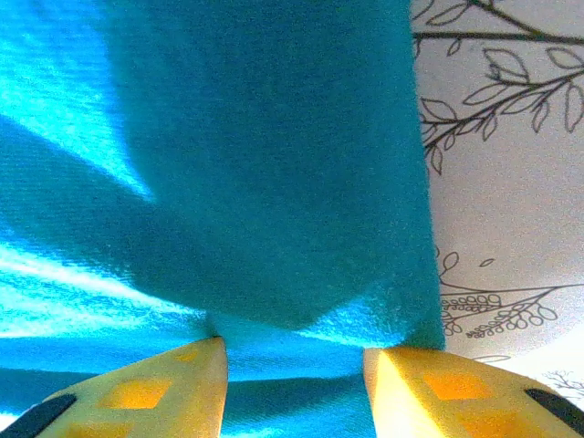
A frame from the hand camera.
The spot at (223, 334) is at a depth of 3.5 in.
Measured in 3D, the distance from the spot at (456, 297) to the spot at (258, 184) is 2.0 in.
Going straight from the spot at (458, 285) to the spot at (223, 334) covers 2.2 in.
Relative to the camera, the spot at (463, 210) sits at a depth of 2.6 in.
In terms of distance to the camera, between the spot at (456, 297) and the spot at (458, 76) the larger belongs to the spot at (456, 297).
Between the spot at (501, 363) and the spot at (258, 184), the lens is nearest to the spot at (258, 184).
The distance from the camera to the spot at (458, 285) comes out to 3.0 in.
